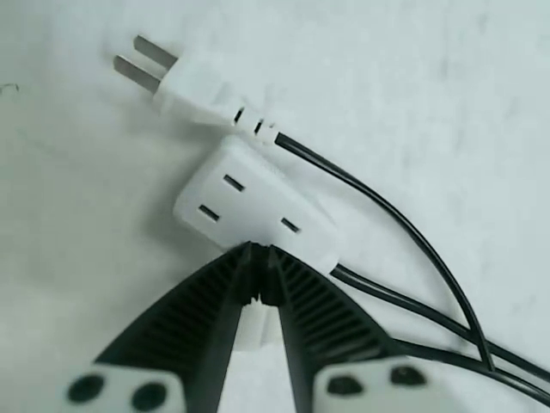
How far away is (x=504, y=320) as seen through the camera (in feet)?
0.60

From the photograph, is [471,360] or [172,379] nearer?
[172,379]

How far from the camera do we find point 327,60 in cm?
15.6

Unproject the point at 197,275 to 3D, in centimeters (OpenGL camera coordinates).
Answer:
(-2.5, -2.0, -11.5)

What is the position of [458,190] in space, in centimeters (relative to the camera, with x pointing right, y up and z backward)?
(7.8, 0.7, -17.2)

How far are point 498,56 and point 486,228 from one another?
7.5 centimetres

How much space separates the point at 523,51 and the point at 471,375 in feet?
0.49

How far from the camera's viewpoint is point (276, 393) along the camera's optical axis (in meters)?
0.17

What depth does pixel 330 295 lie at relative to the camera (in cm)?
10.7

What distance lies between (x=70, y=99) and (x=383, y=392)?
0.14m

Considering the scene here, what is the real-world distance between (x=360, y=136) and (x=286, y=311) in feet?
0.28

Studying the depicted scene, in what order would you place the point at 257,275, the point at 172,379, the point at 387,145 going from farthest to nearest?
the point at 387,145 > the point at 257,275 > the point at 172,379

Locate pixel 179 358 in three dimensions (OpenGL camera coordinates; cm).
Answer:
(-2.3, -3.3, -8.6)

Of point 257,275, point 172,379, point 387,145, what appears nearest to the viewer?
point 172,379

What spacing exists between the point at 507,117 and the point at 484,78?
0.065 ft

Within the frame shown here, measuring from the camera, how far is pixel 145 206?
150mm

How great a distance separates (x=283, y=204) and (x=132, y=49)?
7.9cm

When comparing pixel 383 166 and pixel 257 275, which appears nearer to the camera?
pixel 257 275

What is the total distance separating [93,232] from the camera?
0.483ft

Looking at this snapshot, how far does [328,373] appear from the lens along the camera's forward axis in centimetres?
7.8

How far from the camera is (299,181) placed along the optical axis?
0.16 m

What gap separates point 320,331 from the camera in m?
0.09
